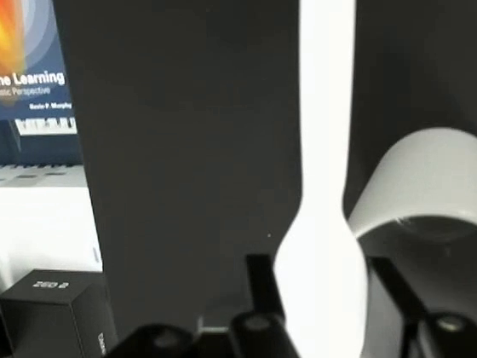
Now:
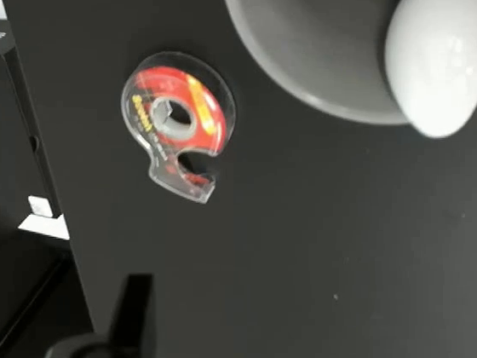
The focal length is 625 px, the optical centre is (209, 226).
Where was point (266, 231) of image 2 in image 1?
out of view
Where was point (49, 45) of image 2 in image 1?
[141, 306]
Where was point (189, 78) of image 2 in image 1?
hidden
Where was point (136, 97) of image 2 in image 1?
hidden
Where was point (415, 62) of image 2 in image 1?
out of view
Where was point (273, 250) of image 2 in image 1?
out of view
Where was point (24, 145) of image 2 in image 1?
out of view
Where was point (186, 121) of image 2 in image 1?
out of view
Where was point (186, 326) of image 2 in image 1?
out of view
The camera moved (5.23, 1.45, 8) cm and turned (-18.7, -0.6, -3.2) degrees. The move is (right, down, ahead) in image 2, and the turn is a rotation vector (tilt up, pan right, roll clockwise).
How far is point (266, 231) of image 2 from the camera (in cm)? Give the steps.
Match in image 1: out of view, so can't triangulate
Estimated depth ≈ 41.2 cm
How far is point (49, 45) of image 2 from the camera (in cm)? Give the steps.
Match in image 1: (141, 306)
Lens distortion: small
Corrected for the turn = (141, 306) rotated by (18.7, 0.6, 3.2) degrees = (148, 96)
Disparity in x = 148 − 49 = 99 px
Pixels from centre = 148 − 209 = -61 px
Depth = (focal length × move right − pixels from centre × move ahead) ÷ disparity = (625 × 5.23 − (-61) × 8) ÷ 99 = (3268.75 − (-488)) ÷ 99 = 3756.75 ÷ 99 = 37.9 cm
